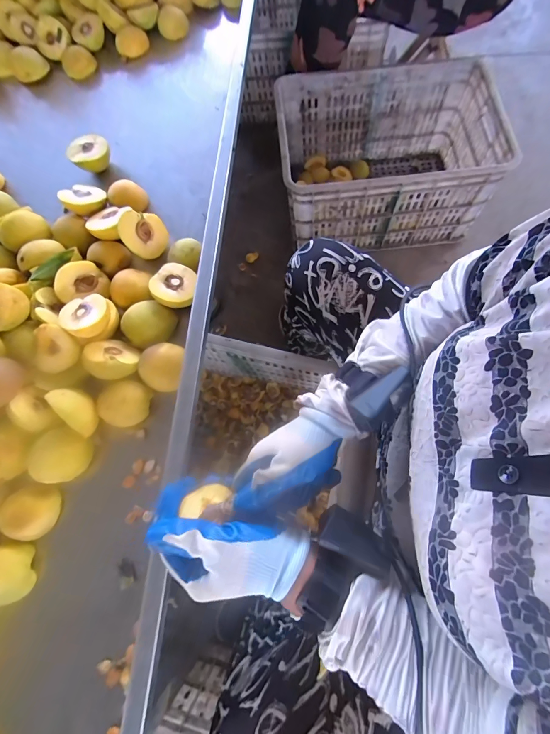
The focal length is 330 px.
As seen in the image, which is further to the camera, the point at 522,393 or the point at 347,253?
the point at 347,253

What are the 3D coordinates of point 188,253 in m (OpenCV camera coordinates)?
(-0.124, -0.170, 0.500)

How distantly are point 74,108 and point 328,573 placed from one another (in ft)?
3.106

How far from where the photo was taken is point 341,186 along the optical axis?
699mm

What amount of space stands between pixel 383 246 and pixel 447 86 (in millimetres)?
444

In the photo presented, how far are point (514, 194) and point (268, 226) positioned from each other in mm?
781

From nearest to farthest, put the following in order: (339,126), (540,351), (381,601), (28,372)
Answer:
(540,351) → (381,601) → (28,372) → (339,126)

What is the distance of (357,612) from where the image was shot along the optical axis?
27.7 centimetres

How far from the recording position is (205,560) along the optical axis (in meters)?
0.294

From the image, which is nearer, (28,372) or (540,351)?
(540,351)

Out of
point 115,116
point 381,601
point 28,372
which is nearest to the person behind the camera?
point 381,601

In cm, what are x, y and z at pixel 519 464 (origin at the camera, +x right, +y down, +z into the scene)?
(16.0, 6.2, 20.6)

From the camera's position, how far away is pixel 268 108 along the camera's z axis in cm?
107.6

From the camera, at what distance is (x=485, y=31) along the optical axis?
1123mm

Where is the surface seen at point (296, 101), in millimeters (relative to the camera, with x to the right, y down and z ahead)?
(61, -717, 856)

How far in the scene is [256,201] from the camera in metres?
1.002

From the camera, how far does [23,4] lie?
70.9 cm

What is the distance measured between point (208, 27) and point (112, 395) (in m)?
0.805

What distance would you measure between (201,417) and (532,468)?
74.8 centimetres

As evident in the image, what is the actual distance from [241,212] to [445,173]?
1.859 feet

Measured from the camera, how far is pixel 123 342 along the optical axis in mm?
483

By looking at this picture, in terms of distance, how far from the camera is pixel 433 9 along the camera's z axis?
2.482 ft

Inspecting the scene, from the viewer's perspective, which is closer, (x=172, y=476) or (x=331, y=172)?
(x=172, y=476)
